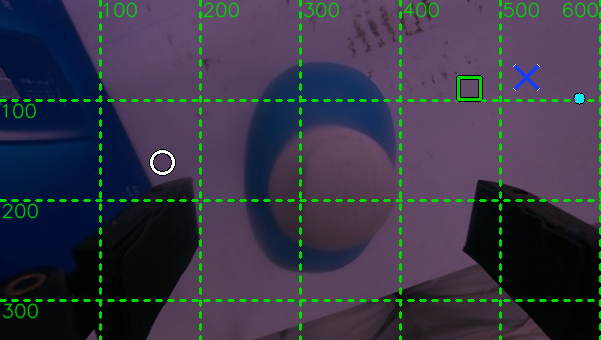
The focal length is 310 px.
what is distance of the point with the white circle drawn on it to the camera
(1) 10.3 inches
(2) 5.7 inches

1

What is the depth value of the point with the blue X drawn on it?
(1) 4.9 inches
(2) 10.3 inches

2

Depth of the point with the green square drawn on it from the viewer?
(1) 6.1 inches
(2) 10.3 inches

2

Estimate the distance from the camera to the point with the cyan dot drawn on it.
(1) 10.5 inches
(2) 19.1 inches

1

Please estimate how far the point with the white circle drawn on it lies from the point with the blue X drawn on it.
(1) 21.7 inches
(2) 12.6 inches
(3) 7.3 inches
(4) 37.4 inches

2

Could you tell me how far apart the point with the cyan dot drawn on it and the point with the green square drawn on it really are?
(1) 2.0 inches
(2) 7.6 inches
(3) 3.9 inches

3

